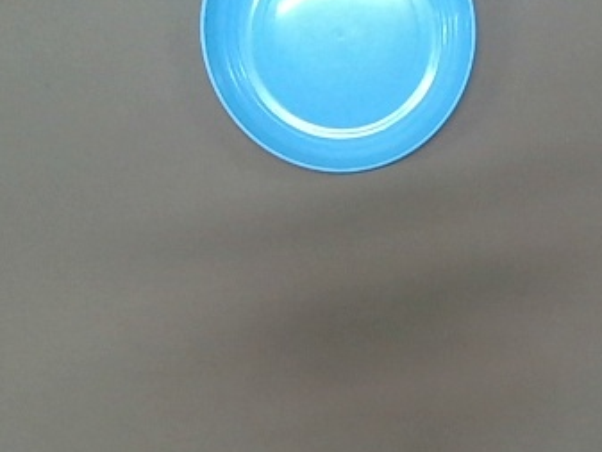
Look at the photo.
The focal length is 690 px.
Looking through the camera, the point at (240, 136) is about 555 mm away.
The distance separating the point at (549, 68) and the point at (240, 136) is roughly 245 mm.
From the look of it, the point at (549, 68) is 517 mm from the camera.
Seen from the camera, the point at (579, 2) lies at a depth of 502 mm.
Seen from the camera, the point at (243, 209) lies at a depth of 569 mm.
The Euclidean distance from the point at (90, 16) to the point at (579, 2) measures 366 mm.
